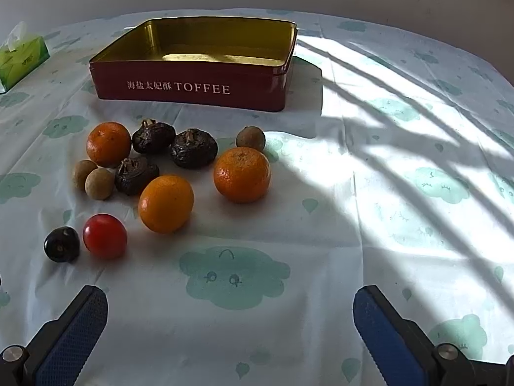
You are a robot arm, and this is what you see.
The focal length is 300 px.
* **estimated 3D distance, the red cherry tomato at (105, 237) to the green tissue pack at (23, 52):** 19.2 inches
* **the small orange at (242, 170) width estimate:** 1.6 inches
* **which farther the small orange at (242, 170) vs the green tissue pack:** the green tissue pack
